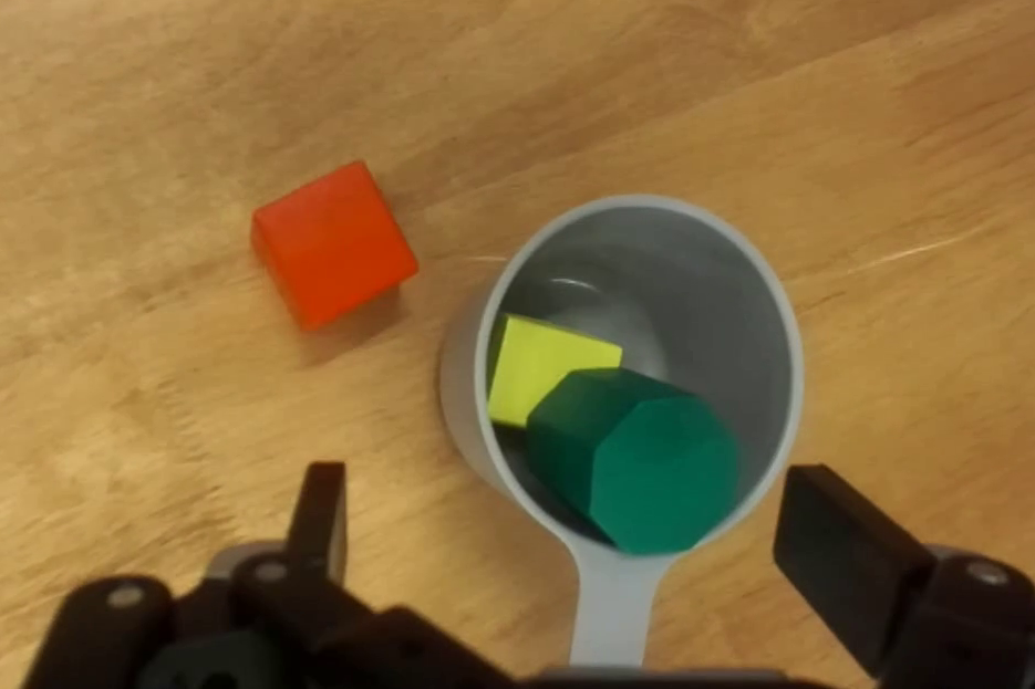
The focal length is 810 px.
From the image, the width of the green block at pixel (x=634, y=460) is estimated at four centimetres.
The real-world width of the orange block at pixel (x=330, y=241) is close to three centimetres.
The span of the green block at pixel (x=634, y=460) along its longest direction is five centimetres.
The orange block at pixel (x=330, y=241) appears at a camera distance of twenty-one centimetres.
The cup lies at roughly twenty-three centimetres from the camera.
